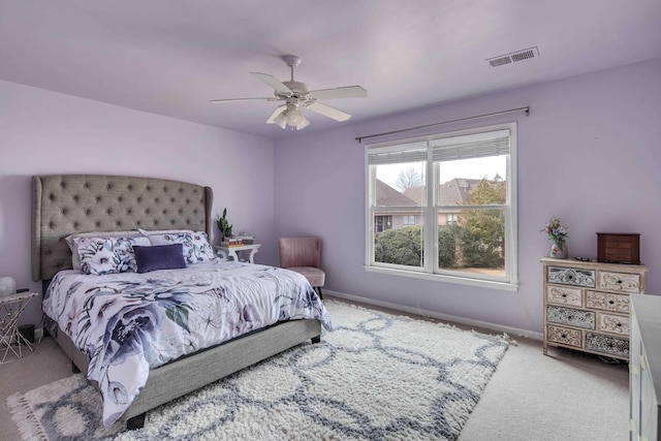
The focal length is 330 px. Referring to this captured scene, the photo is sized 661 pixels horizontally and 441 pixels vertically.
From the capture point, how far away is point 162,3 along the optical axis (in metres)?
1.85

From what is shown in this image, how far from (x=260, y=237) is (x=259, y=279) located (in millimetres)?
2527

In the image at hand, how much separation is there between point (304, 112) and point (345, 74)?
1.17 m

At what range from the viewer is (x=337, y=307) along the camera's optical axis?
409 centimetres

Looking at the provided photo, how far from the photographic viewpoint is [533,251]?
10.3ft

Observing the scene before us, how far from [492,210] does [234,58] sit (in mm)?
2801

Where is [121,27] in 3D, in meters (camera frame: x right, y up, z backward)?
(-1.32, 1.22, -2.09)

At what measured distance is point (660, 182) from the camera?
2.56 meters

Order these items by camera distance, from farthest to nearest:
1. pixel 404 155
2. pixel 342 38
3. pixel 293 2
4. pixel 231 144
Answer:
pixel 231 144 > pixel 404 155 > pixel 342 38 > pixel 293 2

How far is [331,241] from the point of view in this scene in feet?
15.4

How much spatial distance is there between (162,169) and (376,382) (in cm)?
341

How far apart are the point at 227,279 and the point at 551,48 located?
2.96 metres

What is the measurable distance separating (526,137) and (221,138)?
370 centimetres

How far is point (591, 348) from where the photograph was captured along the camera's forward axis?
101 inches

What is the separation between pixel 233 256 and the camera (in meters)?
4.43

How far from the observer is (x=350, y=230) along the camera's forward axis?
4.46 meters

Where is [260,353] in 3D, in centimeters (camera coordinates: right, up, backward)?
(-53, -102, -254)

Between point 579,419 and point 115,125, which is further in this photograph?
point 115,125

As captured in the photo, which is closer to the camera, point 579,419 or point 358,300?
point 579,419

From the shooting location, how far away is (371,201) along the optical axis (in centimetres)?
432

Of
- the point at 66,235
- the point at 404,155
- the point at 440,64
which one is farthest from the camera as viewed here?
the point at 404,155

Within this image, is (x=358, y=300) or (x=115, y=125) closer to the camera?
(x=115, y=125)

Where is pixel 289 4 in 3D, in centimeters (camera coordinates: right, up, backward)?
(-23, 121, -187)
